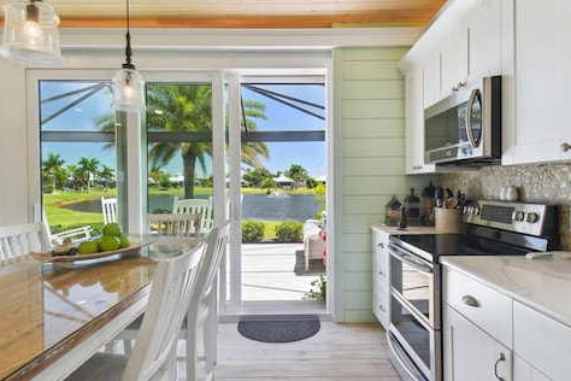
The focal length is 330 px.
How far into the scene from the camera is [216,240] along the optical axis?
5.62 ft

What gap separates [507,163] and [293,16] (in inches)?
88.5

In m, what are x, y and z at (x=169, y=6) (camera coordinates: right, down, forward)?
(-0.98, -1.55, 2.90)

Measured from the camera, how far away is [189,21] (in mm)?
3163

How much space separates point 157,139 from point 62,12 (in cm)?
131

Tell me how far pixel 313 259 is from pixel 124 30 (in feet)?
10.7

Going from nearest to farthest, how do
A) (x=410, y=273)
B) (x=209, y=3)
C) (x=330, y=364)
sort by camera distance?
(x=410, y=273) → (x=330, y=364) → (x=209, y=3)

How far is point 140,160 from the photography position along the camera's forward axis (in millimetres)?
3163

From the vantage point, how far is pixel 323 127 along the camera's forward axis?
3.83 m

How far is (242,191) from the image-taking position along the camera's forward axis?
136 inches

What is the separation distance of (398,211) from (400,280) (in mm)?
868

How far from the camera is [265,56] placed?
3.18 m

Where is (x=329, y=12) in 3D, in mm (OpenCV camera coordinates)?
(390, -1557, 2969)

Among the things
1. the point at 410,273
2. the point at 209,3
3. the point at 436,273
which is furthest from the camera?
the point at 209,3

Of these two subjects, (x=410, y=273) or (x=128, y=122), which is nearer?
(x=410, y=273)

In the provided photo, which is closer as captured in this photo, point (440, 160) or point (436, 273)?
point (436, 273)

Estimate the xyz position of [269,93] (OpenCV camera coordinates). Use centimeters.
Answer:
(-17, -106, 371)

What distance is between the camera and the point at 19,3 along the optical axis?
1390 millimetres

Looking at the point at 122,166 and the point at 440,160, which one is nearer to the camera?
the point at 440,160

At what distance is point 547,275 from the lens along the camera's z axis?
1.27 m

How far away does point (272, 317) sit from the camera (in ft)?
10.4

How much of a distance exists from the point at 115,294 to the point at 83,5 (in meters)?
2.83

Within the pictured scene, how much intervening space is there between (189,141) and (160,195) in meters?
0.59
